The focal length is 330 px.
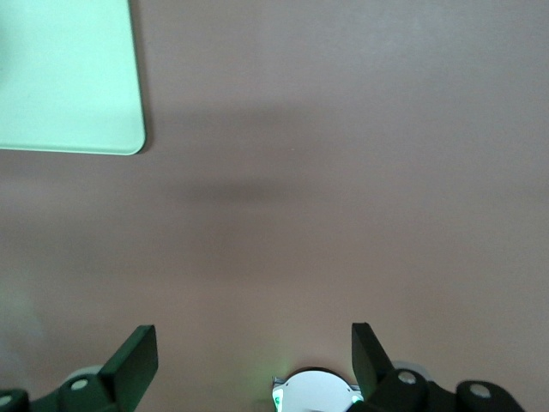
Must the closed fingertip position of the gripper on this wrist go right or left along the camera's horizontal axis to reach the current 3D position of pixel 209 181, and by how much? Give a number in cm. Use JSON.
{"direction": "left", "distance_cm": 9.7}

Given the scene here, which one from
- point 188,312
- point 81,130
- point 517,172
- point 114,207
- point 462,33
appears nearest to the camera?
point 462,33

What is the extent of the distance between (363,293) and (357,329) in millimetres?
466

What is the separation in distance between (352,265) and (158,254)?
1.142ft

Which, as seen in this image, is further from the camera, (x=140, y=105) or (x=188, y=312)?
(x=188, y=312)

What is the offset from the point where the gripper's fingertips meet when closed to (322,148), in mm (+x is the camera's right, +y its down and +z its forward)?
(79, -146, 328)

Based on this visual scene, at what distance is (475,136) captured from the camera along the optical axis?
1.496 ft

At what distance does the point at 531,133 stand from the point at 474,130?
0.07 meters

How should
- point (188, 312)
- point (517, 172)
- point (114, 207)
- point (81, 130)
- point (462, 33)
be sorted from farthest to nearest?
point (188, 312), point (114, 207), point (81, 130), point (517, 172), point (462, 33)

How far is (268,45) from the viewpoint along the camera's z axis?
1.470ft

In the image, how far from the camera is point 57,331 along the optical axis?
728 millimetres

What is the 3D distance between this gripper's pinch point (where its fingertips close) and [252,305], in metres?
0.48

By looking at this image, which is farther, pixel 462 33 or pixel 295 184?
pixel 295 184

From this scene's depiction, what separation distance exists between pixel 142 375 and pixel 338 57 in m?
0.43

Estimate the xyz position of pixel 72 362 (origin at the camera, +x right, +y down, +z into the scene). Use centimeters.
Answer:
(-47.3, 36.0, 76.1)

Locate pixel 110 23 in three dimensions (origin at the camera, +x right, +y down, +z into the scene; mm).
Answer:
(-234, -259, 463)

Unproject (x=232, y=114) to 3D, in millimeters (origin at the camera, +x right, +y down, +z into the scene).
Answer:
(-66, -137, 490)

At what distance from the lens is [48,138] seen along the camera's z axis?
1.798ft

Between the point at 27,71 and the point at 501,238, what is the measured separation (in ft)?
2.54

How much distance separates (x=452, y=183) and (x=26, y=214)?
739mm

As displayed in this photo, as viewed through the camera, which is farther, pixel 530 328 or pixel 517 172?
pixel 530 328

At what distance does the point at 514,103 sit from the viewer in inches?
17.07

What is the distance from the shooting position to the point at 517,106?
0.43 meters

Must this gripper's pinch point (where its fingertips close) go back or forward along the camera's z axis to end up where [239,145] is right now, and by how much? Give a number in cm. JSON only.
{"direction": "forward", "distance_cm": 34.3}

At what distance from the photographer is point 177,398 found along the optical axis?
0.76 meters

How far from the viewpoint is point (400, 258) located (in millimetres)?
544

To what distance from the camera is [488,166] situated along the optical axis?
0.47 m
